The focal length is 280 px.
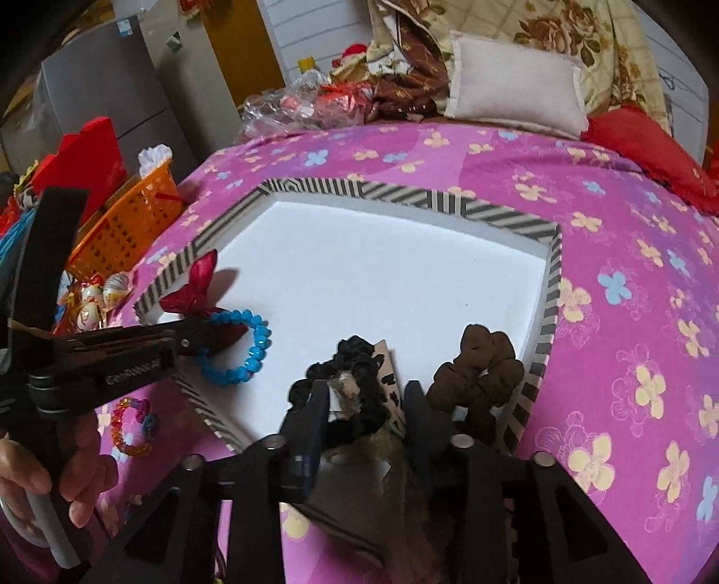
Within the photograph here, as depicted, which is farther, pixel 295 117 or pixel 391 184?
pixel 295 117

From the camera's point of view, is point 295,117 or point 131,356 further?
point 295,117

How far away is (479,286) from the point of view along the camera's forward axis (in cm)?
18.3

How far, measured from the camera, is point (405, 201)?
22.8cm

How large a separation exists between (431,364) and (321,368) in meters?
0.064

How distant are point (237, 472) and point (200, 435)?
12.9cm

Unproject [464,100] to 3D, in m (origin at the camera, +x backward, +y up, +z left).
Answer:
(-0.530, 0.585, -0.275)

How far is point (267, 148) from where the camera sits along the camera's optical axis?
1.894 feet

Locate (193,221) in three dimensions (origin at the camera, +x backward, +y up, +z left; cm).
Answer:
(-40.1, 17.3, 29.6)

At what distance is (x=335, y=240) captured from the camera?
0.247 metres

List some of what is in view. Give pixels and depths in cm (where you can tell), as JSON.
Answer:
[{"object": "spotted tag", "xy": [388, 378], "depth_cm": 14.1}, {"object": "black scrunchie", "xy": [356, 355], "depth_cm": 14.5}, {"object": "multicoloured bead bracelet", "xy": [132, 423]}, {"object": "brown scrunchie", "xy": [485, 364], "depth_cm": 12.9}]

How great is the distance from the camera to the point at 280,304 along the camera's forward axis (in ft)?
0.707

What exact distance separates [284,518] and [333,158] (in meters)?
0.470

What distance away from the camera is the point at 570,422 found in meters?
0.116

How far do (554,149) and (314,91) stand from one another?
742 millimetres

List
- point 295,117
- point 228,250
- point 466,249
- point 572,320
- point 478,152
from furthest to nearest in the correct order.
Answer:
point 295,117
point 478,152
point 228,250
point 466,249
point 572,320

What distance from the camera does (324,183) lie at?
0.264m

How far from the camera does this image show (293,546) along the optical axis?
10.9 centimetres
